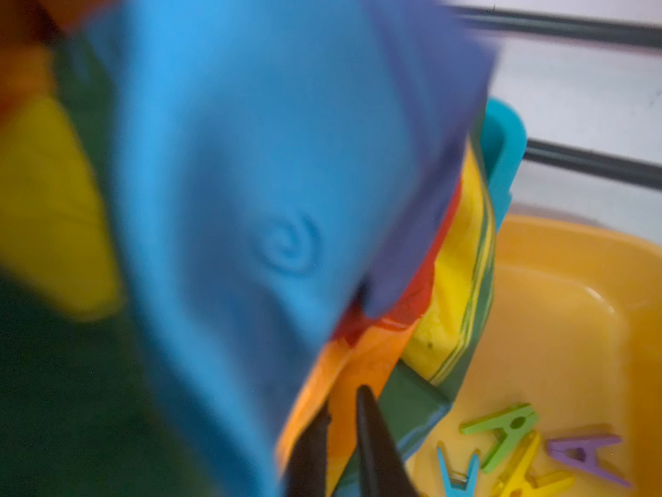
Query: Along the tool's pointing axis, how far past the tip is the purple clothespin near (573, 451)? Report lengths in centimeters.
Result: 6.2 cm.
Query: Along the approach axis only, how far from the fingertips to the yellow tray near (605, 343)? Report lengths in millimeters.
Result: 110 mm.
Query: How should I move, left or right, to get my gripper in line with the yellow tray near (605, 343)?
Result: Right.
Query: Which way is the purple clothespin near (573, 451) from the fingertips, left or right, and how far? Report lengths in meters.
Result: Right by 0.169 m.
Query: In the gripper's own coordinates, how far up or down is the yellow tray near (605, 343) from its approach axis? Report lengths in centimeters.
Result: Down by 8.5 cm.
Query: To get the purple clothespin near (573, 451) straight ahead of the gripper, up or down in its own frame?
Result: Down.
